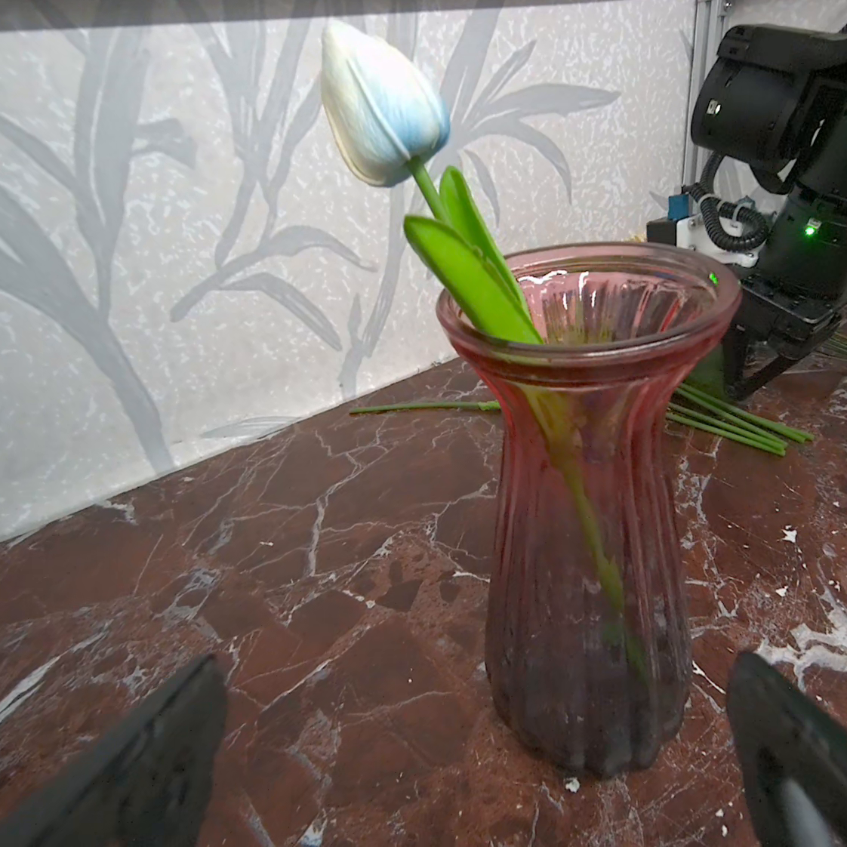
- What left-right shift would put the TCP in line with the white tulip, in cm? Leave out the unit. Positive means left.
= +2.6
- Quick one: fingertip distance to the vase located at [586, 650], in cm? Leave out the unit.
= 13.1
- What is the distance between the camera and the white tulip, in cm? Leave out the unit.
= 14.7
